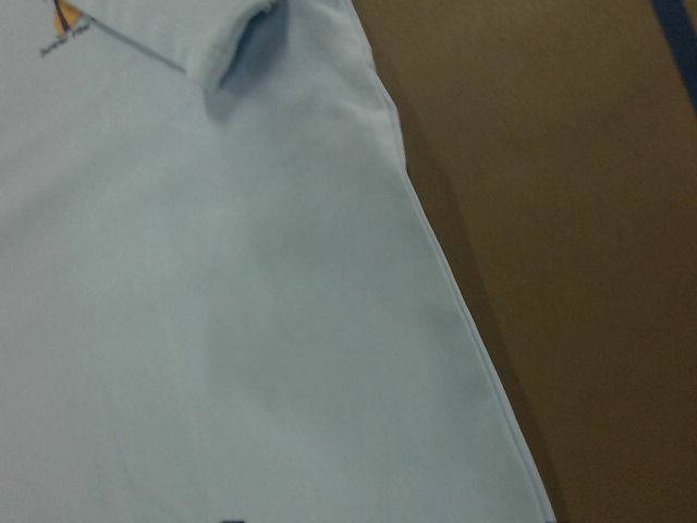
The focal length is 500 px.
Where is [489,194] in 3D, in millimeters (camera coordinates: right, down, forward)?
(59, -28, 213)

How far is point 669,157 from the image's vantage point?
19.2 centimetres

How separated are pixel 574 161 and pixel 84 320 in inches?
10.25

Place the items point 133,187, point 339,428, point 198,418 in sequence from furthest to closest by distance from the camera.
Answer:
point 133,187
point 198,418
point 339,428

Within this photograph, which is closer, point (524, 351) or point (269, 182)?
point (524, 351)

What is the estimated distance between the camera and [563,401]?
19.9 cm

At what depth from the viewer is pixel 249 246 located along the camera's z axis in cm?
24.7

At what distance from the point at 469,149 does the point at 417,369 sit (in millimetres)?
98

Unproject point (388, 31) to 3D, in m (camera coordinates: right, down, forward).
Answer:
(0.018, -0.105, 0.232)

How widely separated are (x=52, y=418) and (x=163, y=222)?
131 millimetres

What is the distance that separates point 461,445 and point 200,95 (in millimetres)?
211

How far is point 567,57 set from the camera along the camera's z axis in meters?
0.206

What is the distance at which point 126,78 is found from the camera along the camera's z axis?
0.913 feet

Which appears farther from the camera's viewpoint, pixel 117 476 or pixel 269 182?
pixel 117 476

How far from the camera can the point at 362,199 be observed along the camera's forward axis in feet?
0.757

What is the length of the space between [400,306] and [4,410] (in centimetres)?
24.8

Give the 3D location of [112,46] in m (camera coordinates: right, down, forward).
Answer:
(-0.133, -0.120, 0.282)

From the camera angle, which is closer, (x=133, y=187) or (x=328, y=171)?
(x=328, y=171)

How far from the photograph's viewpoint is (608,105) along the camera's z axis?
200mm

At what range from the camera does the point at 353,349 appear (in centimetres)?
22.7

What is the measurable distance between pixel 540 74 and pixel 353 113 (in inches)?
3.24

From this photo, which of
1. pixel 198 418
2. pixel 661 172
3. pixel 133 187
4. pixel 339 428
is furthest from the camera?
pixel 133 187

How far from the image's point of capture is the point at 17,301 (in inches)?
11.67
